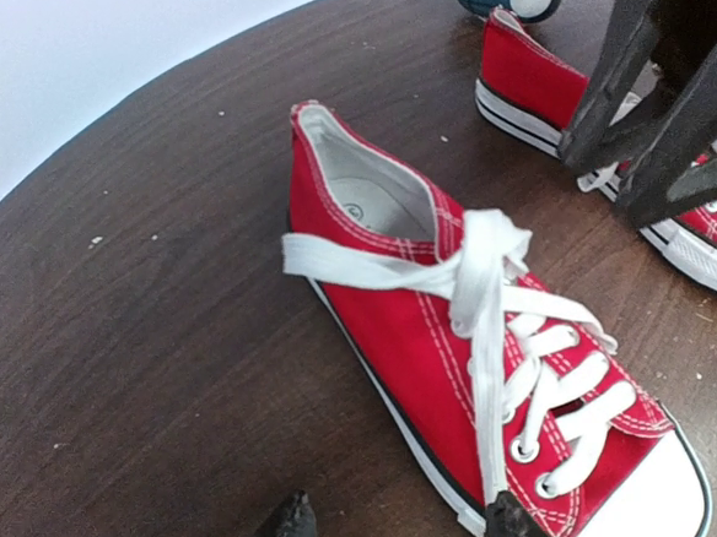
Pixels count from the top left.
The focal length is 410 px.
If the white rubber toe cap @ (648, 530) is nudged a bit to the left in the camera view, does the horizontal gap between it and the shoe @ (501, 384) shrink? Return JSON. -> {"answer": "yes"}
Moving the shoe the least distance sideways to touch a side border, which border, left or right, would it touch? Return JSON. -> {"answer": "right"}
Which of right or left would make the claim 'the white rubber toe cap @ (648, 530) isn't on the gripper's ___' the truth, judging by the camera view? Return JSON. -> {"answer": "left"}
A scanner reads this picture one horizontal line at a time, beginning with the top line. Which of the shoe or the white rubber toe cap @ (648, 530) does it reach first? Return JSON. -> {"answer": "the shoe"}
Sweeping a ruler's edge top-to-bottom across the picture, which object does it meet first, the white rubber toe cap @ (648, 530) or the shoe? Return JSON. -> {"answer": "the shoe"}
